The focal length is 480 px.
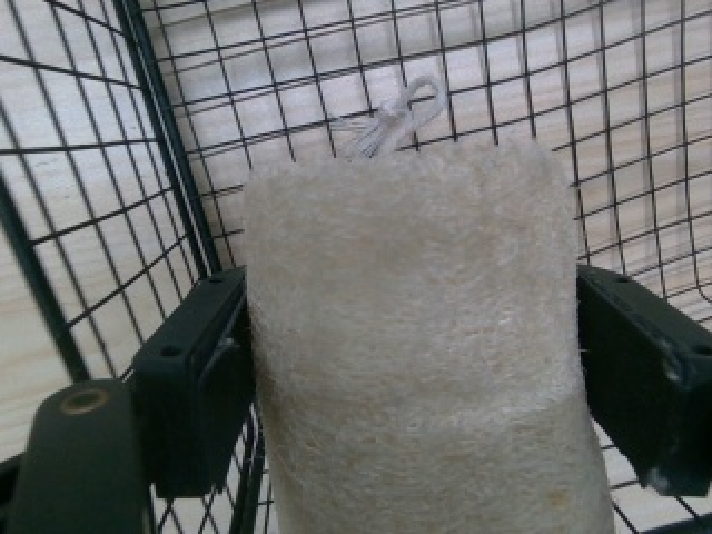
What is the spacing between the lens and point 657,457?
7.0 centimetres

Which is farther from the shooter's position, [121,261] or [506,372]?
[121,261]

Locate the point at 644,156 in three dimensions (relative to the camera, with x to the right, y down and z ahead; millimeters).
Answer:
(96, -37, 157)

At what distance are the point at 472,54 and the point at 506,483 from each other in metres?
0.122

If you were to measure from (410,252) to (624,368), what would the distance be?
1.60 inches

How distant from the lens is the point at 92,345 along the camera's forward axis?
0.157m

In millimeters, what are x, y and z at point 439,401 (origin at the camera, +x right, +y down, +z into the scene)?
(13, 20, 72)

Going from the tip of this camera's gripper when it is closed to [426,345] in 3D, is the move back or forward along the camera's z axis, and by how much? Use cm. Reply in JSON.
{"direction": "back", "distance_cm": 4.0}

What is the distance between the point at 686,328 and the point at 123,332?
5.97 inches

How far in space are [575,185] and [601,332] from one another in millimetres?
90

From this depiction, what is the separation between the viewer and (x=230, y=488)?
0.174 metres

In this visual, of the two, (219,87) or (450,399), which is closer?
(450,399)

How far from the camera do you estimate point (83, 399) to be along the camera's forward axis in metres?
0.064

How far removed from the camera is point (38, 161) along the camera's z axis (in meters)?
0.141

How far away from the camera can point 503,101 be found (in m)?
0.149

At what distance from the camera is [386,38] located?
14.2 cm

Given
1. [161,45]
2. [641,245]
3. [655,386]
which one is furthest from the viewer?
[641,245]

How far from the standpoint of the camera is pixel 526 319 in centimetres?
7.4

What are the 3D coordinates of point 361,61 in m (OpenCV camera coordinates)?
(0.002, -0.061, 0.143)

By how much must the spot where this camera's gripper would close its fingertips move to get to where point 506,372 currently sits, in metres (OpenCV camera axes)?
(0.010, 0.010, -0.039)

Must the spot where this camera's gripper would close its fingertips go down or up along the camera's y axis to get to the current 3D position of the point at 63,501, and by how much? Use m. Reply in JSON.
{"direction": "down", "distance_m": 0.017}

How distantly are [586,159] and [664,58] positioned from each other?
1.52 inches

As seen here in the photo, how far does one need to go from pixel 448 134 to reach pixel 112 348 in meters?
0.128

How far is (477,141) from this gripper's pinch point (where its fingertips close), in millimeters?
66

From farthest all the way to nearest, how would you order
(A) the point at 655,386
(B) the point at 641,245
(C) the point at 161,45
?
(B) the point at 641,245 > (C) the point at 161,45 > (A) the point at 655,386

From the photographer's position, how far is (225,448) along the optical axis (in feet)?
0.252
